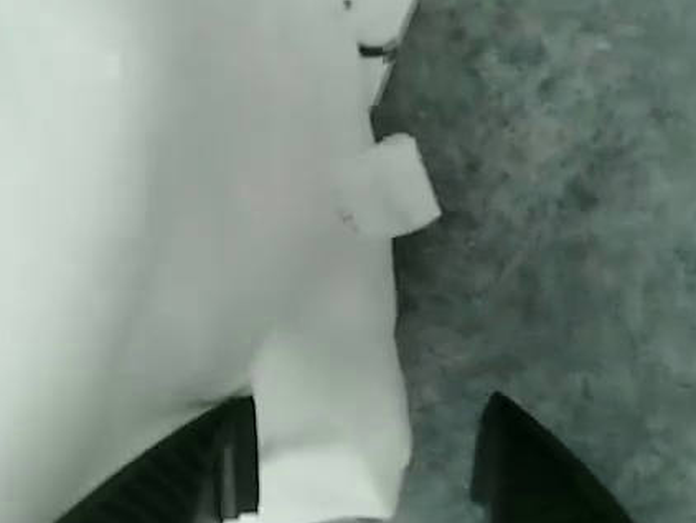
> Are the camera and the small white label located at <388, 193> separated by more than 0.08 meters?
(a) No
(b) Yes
b
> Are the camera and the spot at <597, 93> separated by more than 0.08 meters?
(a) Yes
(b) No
a
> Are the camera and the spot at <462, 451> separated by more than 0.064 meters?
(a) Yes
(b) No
a
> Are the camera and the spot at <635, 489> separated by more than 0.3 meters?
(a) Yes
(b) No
b
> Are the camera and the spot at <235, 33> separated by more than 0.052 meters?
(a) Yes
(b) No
a
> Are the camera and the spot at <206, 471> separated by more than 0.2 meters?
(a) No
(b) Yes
a
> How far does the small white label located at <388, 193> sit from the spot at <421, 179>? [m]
0.007 meters
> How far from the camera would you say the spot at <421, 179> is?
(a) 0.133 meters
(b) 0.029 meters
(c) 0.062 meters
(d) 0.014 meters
a
